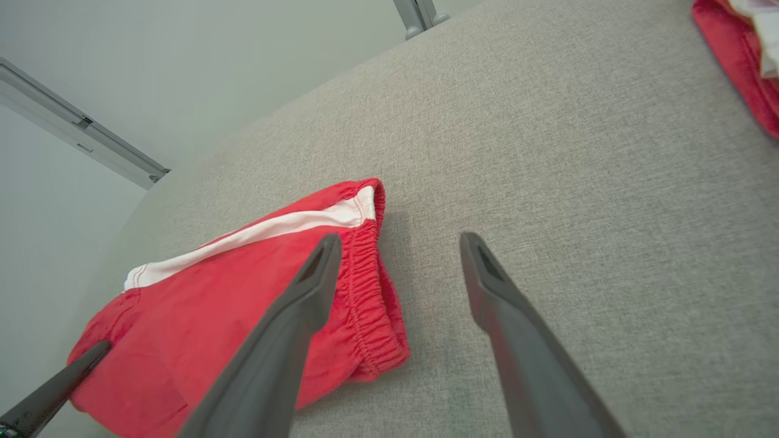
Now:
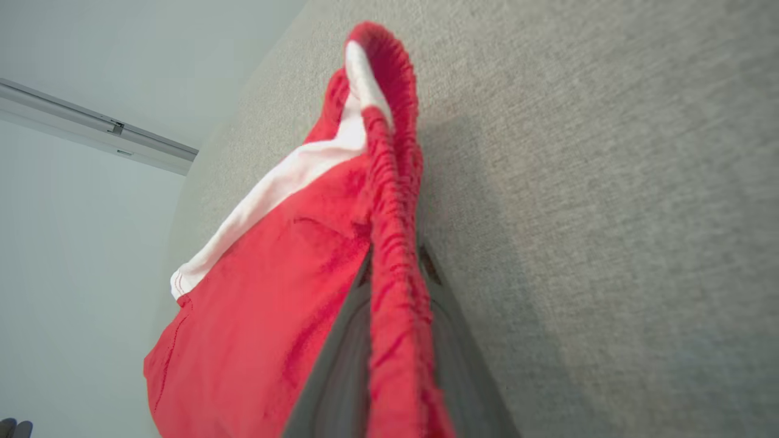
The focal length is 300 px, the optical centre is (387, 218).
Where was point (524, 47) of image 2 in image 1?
[429, 185]
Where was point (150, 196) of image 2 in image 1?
[96, 196]
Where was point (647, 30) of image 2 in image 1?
[477, 196]
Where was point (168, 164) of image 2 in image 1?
[123, 170]
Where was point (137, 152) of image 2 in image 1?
[96, 151]
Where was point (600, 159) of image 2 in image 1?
[447, 247]
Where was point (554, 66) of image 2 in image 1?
[439, 199]
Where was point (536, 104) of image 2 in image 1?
[428, 215]
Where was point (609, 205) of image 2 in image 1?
[446, 269]
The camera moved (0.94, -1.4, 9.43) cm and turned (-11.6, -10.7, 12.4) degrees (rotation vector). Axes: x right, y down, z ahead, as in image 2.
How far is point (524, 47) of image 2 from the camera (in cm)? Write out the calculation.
In image 1: (429, 185)
Lens distortion: small
Corrected for the turn = (429, 185) rotated by (11.6, 10.7, -12.4) degrees = (476, 103)
Parallax in y = 103 - 47 = 56 px
Pixels from centre = 103 - 218 = -115 px
Depth = (focal length * move down - pixels from centre * move ahead) / parallax = (300 * (-1.4) - (-115) * 9.43) / 56 = (-420 - (-1084.45)) / 56 = 664.45 / 56 = 11.9 cm
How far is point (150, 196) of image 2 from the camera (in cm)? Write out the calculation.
In image 1: (96, 196)
Lens distortion: too large to triangulate
Depth ≈ 82.7 cm
